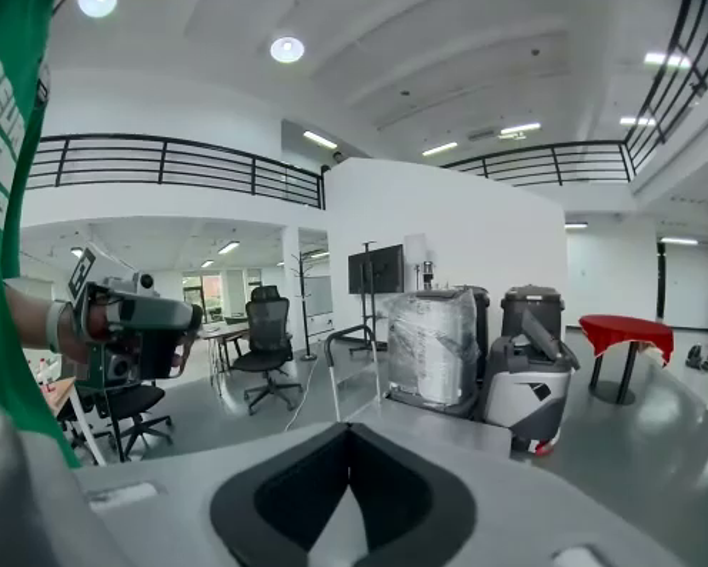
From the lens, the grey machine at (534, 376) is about 0.995 m away.
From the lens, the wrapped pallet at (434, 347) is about 1.462 m away.
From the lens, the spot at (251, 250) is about 6.172 m away.
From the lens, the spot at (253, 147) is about 3.626 m away.
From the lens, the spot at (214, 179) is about 3.069 m away.
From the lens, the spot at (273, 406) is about 1.886 m away.
